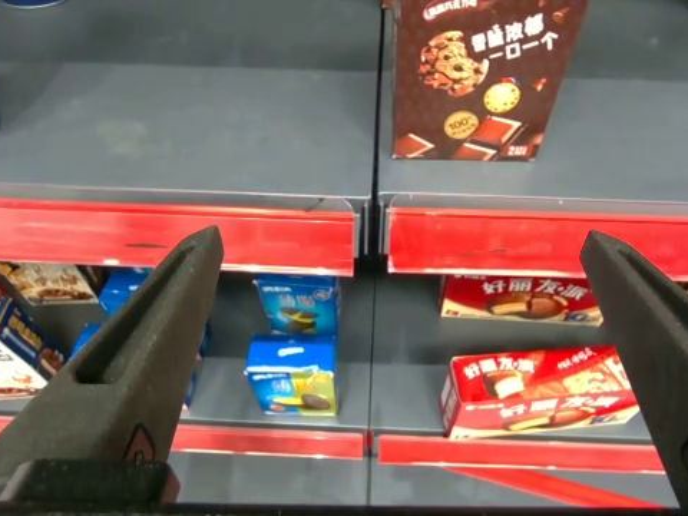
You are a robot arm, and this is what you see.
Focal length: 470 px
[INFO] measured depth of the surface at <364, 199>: 285 mm
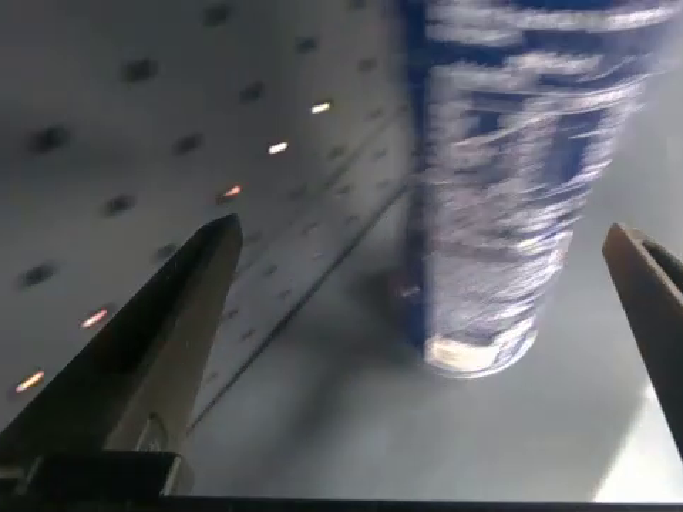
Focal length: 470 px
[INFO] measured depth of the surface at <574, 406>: 202 mm
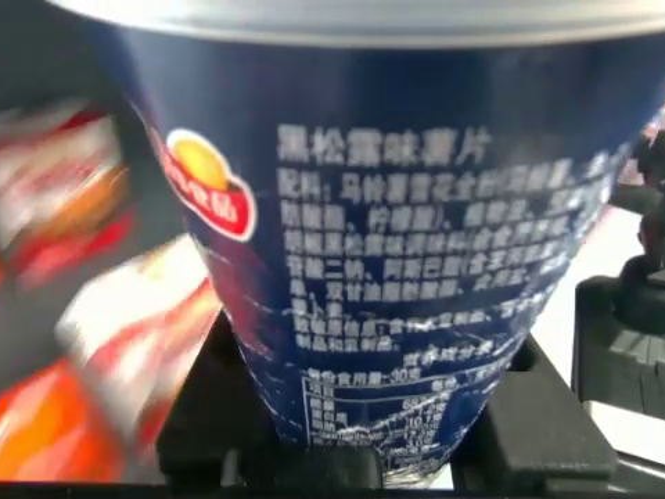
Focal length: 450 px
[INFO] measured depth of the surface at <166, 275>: 283 mm
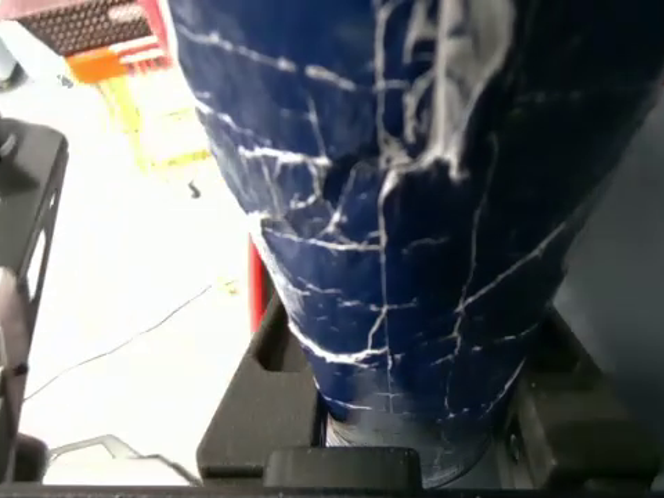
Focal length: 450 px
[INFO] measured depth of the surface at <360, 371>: 69 mm
